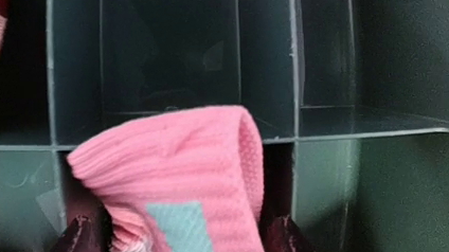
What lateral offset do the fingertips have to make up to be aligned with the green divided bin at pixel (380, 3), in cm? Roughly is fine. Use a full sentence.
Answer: To be in line with the green divided bin at pixel (380, 3), the fingertips should slide 8 cm right.
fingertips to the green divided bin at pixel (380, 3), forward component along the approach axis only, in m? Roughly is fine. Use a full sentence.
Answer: Along where the gripper points, the separation between its tips and the green divided bin at pixel (380, 3) is 0.08 m.
